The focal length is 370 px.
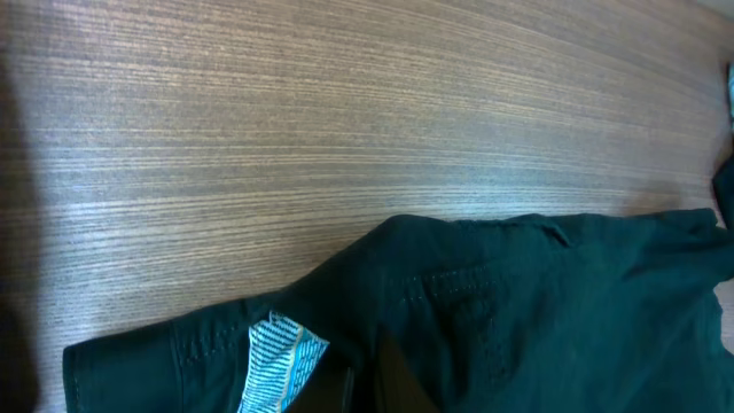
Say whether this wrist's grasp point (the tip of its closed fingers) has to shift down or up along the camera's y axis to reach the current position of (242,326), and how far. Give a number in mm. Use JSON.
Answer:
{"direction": "down", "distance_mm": 25}

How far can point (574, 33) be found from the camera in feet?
1.090

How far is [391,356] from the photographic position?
0.239ft

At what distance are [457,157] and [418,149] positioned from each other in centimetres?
3.2

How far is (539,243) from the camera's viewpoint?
0.278 m

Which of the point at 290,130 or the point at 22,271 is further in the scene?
the point at 290,130

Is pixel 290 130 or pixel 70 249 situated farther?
pixel 290 130

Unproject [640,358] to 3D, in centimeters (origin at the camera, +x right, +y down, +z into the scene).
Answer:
(22.8, 12.6, 30.7)

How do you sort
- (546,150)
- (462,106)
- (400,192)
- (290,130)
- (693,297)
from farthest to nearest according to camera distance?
(693,297)
(546,150)
(462,106)
(400,192)
(290,130)

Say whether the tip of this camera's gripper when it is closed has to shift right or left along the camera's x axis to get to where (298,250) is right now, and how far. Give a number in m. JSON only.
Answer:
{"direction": "left", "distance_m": 0.037}

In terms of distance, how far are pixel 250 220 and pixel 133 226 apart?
0.174ft

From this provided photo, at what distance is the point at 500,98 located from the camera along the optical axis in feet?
0.929

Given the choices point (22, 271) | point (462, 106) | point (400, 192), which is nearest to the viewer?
point (22, 271)

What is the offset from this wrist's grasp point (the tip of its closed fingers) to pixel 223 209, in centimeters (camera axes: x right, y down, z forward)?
(-7.3, -3.3, 9.4)

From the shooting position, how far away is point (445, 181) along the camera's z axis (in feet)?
0.826

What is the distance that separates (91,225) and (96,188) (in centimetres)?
1.7

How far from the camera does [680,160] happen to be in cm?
38.7

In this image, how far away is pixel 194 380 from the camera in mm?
172

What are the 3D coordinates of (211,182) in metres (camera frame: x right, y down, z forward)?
(-0.079, -0.013, 0.189)

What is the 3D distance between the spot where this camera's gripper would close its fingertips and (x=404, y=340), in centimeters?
14.0

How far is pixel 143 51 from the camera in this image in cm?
18.2

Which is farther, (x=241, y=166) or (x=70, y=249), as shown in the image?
(x=241, y=166)

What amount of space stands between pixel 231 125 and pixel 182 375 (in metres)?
0.124

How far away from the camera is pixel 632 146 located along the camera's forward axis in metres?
0.352

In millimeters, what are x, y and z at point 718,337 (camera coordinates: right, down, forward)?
(332, 123, 349)

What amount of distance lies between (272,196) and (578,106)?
27.9cm

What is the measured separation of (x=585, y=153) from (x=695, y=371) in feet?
0.709
